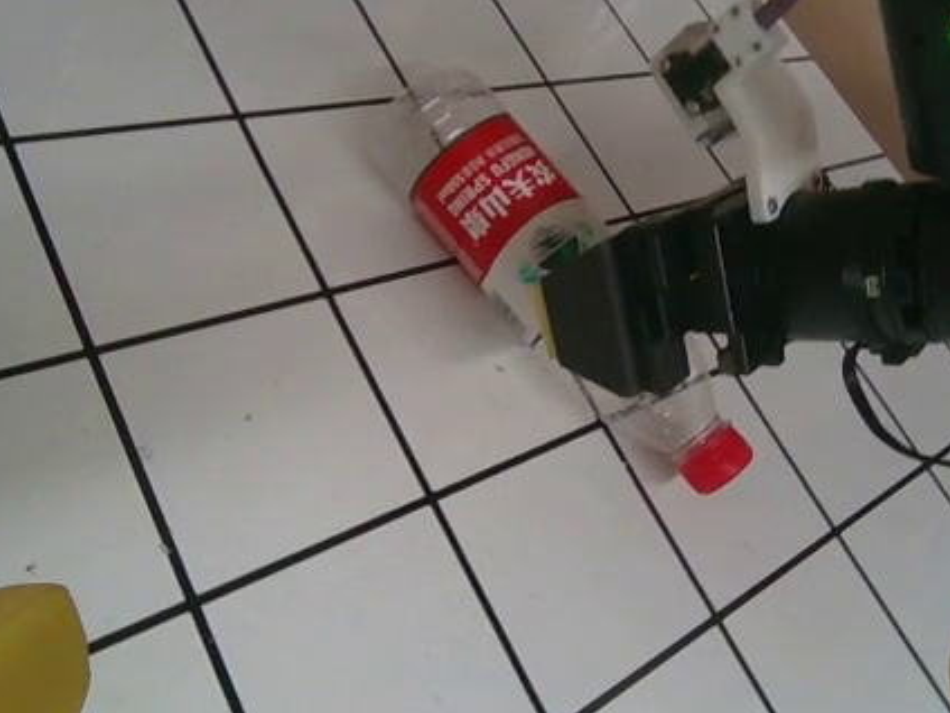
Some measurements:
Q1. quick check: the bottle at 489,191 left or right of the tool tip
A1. Left

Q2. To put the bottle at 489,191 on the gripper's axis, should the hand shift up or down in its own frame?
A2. Down

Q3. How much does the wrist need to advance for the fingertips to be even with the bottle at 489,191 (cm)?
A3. About 30.8cm

